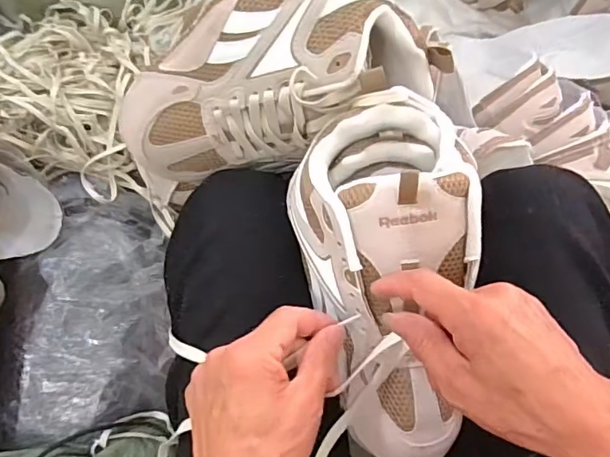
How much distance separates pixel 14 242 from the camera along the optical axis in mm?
675

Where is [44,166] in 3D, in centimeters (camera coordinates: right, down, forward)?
(-36.9, -8.8, 72.3)

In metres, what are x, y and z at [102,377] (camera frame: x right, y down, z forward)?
(-0.248, 0.183, 0.624)

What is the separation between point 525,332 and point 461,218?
8.6 cm

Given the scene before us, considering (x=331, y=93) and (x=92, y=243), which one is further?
(x=92, y=243)

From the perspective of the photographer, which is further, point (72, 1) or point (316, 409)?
point (72, 1)

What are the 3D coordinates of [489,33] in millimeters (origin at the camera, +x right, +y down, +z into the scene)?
(332, -350, 890)

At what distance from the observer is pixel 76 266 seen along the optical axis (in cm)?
66.5

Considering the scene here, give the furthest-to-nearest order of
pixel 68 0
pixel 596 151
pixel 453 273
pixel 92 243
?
pixel 68 0 → pixel 92 243 → pixel 596 151 → pixel 453 273

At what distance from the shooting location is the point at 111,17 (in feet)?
2.894

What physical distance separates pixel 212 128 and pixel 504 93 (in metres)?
0.400

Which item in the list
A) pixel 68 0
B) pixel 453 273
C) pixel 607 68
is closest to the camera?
pixel 453 273

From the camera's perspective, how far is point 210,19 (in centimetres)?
34.8

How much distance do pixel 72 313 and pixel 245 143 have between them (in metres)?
0.392

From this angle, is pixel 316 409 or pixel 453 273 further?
pixel 453 273

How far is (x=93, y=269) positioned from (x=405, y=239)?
51.1 centimetres

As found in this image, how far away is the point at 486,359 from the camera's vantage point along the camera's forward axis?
0.757 feet

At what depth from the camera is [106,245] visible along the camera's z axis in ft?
2.305

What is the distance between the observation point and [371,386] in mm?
338

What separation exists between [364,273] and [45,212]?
55.0 cm

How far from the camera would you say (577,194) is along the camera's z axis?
328 millimetres

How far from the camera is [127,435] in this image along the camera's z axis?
62.6 centimetres

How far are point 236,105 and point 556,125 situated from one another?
39.9cm
